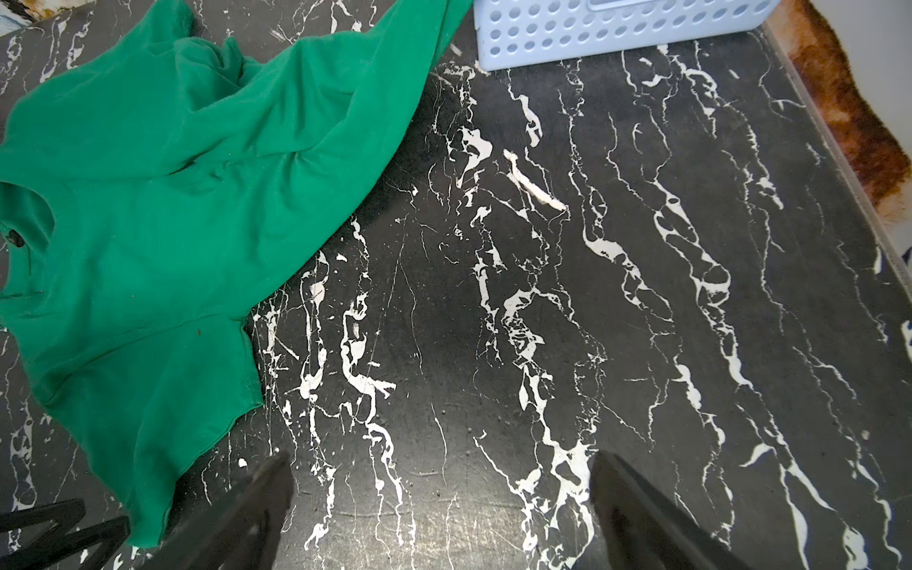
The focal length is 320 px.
Would swinging the camera left bring the pale blue perforated basket at (617, 29) closer to the middle of the image?
Options: no | yes
no
For the green t-shirt at (172, 196) to come early in a sideways sweep across the picture, which side should the sweep start on, right or left?
Options: left | right
left
Would someone who claims the pale blue perforated basket at (617, 29) lies right of the image centre be mistaken?
Options: yes | no
no
